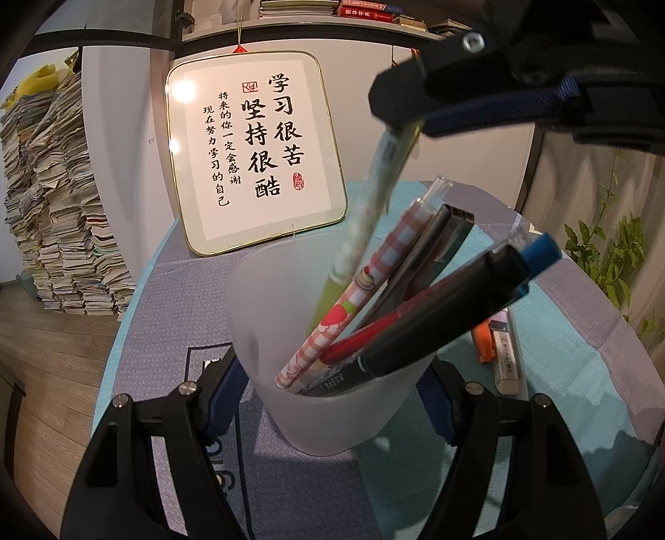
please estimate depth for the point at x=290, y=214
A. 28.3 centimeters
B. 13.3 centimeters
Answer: A
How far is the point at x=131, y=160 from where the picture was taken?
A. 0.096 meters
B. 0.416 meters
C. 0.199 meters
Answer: B
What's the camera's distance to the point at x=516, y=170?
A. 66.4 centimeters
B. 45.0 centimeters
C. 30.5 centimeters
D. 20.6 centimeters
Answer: A
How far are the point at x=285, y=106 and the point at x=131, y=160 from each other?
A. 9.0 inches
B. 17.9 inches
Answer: B
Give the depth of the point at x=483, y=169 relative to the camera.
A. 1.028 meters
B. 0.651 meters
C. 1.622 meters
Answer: B
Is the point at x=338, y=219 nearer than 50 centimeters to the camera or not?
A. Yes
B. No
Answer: A
